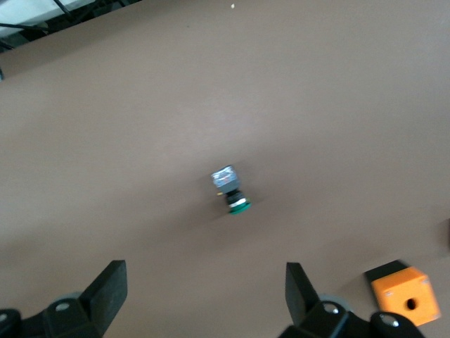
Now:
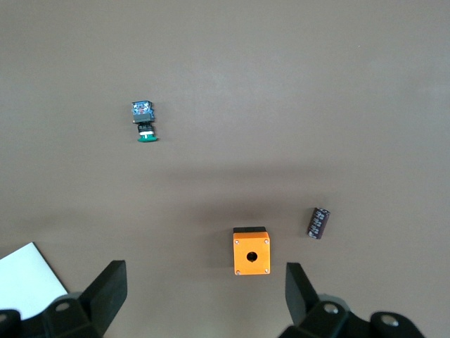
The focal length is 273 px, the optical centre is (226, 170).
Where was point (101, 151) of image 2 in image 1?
[188, 238]
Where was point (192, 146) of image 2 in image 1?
[290, 198]
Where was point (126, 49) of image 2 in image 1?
[184, 116]
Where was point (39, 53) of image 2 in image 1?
[89, 154]
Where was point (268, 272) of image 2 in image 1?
[438, 316]
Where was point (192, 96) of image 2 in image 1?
[273, 142]
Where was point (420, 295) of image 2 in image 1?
out of view
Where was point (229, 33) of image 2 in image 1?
[293, 60]
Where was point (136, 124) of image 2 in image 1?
[223, 195]
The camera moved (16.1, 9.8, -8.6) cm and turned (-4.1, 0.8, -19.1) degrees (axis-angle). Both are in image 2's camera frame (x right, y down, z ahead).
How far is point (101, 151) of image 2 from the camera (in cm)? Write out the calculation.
Match in image 1: (188, 238)
Lens distortion: small
Without the rotation = (188, 238) rotated by (4.1, -0.8, 19.1) degrees = (168, 202)
Disparity in x = 168 - 101 = 67 px
Pixels from centre = 168 - 226 = -58 px
Depth = (focal length × move right - pixels from centre × move ahead) / disparity = (273 × 16.1 - (-58) × (-8.6)) / 67 = (4395.3 - 498.8) / 67 = 3896.5 / 67 = 58.2 cm
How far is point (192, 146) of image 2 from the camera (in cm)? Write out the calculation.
Match in image 1: (290, 198)
Lens distortion: small
Without the rotation = (290, 198) rotated by (4.1, -0.8, 19.1) degrees = (276, 197)
Disparity in x = 276 - 192 = 84 px
Pixels from centre = 276 - 226 = 50 px
Depth = (focal length × move right - pixels from centre × move ahead) / disparity = (273 × 16.1 - 50 × (-8.6)) / 84 = (4395.3 - (-430)) / 84 = 4825.3 / 84 = 57.4 cm
